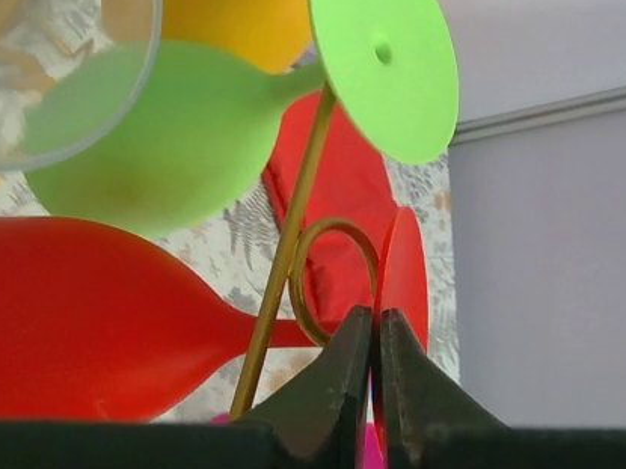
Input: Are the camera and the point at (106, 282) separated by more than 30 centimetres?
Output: no
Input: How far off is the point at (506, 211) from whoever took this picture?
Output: 95.4 centimetres
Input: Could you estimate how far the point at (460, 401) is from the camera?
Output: 8.3 centimetres
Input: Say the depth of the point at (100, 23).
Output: 9.5 centimetres
